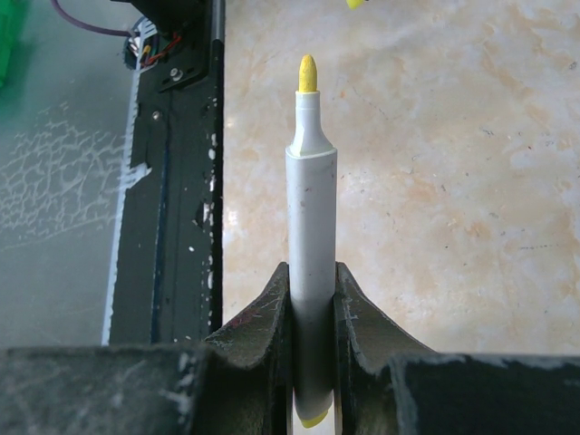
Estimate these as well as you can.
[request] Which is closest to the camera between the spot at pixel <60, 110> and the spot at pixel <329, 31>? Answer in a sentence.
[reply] From the camera's viewpoint, the closer of the spot at pixel <60, 110> and the spot at pixel <329, 31> is the spot at pixel <329, 31>.
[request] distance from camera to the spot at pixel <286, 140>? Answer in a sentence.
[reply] Seen from the camera, the spot at pixel <286, 140> lies at a depth of 350 millimetres.
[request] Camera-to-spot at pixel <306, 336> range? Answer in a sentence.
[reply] From the viewpoint of this photo, the spot at pixel <306, 336> is 105 millimetres away.
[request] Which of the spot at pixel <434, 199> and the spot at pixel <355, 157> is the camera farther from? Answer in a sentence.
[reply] When the spot at pixel <434, 199> and the spot at pixel <355, 157> are compared by camera distance, the farther is the spot at pixel <355, 157>.
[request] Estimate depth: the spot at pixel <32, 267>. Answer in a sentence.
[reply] From the lens, the spot at pixel <32, 267> is about 476 millimetres away.
